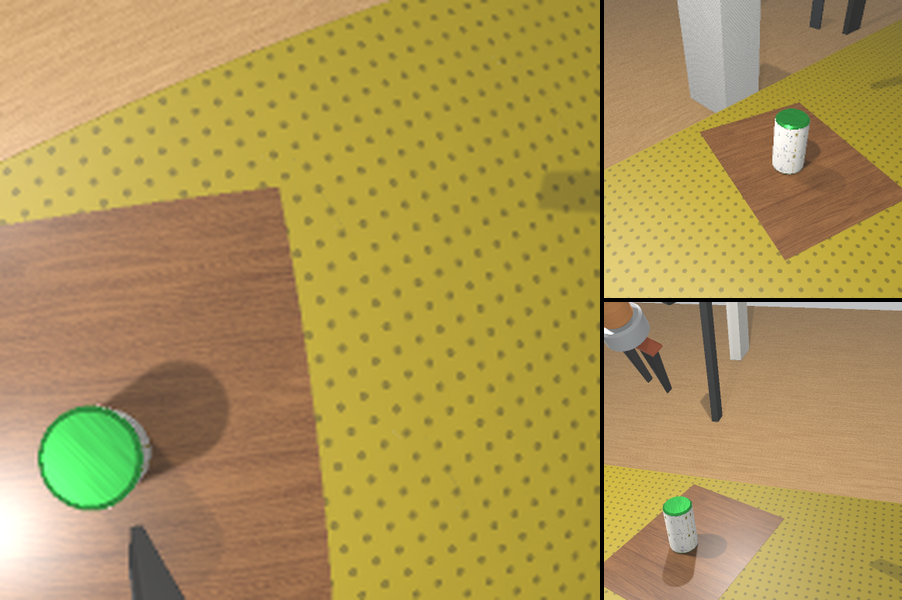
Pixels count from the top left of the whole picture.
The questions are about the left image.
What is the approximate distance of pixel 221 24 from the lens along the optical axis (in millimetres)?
1429

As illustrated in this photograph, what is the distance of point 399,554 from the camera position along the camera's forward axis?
1.859 feet

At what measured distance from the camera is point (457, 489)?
1.913 feet

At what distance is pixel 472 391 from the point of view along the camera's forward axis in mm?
599

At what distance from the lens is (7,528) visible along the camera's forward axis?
1.700ft

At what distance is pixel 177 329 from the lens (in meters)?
0.567

